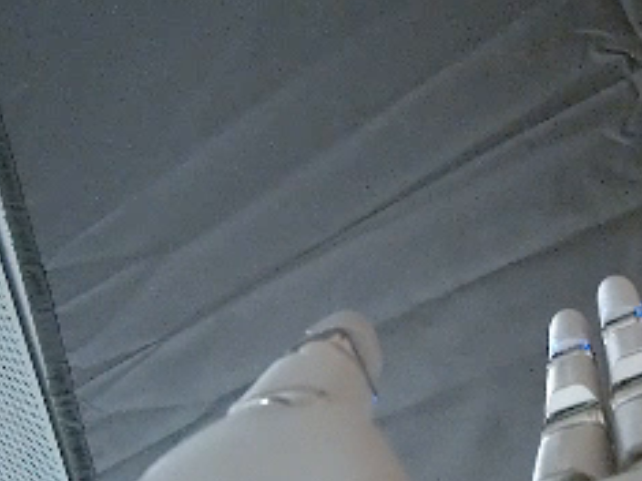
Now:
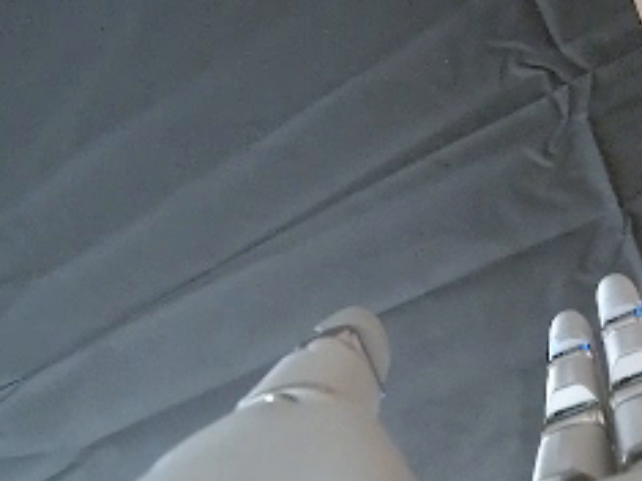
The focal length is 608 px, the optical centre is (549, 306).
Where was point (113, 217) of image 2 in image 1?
[236, 197]
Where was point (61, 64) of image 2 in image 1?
[188, 62]
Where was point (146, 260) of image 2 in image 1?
[265, 236]
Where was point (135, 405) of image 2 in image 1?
[257, 363]
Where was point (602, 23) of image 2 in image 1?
out of view
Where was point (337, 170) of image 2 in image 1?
[432, 152]
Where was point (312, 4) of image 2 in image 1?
[409, 0]
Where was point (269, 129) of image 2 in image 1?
[371, 116]
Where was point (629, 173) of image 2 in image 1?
out of view
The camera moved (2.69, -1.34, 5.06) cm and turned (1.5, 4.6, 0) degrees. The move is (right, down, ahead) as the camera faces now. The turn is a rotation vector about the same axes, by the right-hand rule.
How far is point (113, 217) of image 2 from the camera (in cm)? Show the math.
Match in image 1: (236, 197)
Lens distortion: small, but non-square pixels can throw off triangulation
Depth by eye ≈ 60.0 cm
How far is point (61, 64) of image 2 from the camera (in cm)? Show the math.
Match in image 1: (188, 62)
Lens distortion: small, but non-square pixels can throw off triangulation
Depth by eye ≈ 62.0 cm
